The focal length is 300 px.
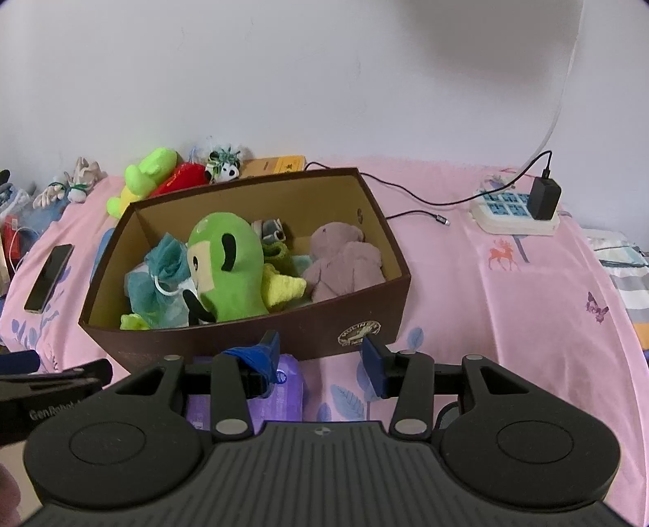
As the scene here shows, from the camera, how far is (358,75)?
48.1 centimetres

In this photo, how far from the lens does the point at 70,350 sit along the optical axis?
1.056ft

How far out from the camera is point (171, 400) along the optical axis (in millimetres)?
62

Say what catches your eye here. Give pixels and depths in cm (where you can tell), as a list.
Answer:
- mauve bear (344, 259): 33.4 cm
- red plush (182, 177): 51.1 cm
- green plush (227, 267): 24.6 cm
- small panda (223, 167): 53.6 cm
- phone (47, 278)
- brown cardboard box (250, 341)

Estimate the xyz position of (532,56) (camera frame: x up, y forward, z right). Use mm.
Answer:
(410, 391, 412)

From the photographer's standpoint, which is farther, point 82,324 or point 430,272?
point 430,272

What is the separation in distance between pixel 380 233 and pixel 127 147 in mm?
642

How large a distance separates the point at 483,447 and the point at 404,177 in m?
0.565

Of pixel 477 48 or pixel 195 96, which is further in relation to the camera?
pixel 195 96

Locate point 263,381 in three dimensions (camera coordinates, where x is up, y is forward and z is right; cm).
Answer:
(-3.9, 9.4, -2.0)

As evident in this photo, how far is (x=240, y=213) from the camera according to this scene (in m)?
0.401

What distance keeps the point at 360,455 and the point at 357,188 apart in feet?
1.186

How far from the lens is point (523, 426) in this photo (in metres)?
0.049

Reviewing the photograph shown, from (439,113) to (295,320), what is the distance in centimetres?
50.8

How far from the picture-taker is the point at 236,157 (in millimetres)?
561

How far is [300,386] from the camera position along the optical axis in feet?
0.796

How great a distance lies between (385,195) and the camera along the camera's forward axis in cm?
52.1

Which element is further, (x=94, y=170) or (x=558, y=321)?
(x=94, y=170)
